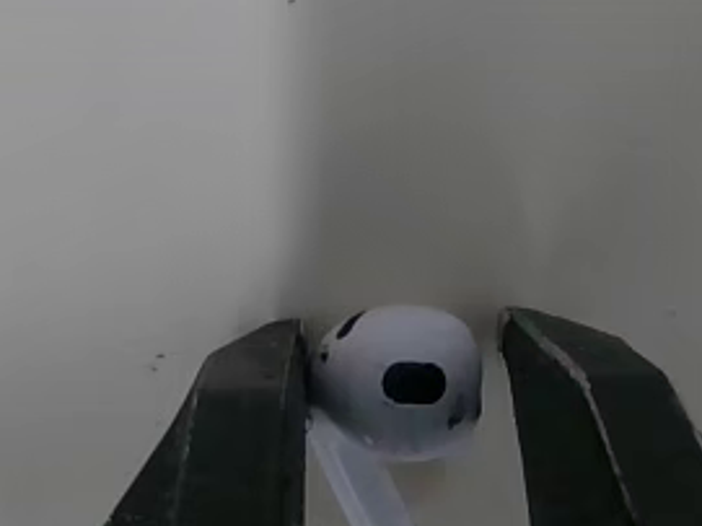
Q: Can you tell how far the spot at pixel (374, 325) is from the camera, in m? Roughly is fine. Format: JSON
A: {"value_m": 0.09}
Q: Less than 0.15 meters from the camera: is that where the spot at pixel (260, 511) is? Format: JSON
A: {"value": true}
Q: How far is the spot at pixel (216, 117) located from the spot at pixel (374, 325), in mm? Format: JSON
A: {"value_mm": 24}
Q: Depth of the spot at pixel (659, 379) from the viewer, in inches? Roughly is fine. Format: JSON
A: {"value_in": 3}
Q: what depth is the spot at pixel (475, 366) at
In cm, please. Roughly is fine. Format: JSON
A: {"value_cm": 9}
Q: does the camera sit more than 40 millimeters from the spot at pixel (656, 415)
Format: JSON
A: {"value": true}
